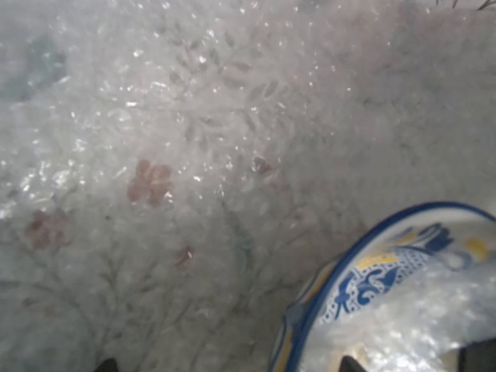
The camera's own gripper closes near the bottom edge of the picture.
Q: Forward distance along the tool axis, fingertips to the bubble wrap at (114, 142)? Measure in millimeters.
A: ~38 mm
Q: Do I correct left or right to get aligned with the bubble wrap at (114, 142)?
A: left
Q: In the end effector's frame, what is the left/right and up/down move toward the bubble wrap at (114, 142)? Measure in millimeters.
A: left: 40 mm; up: 64 mm
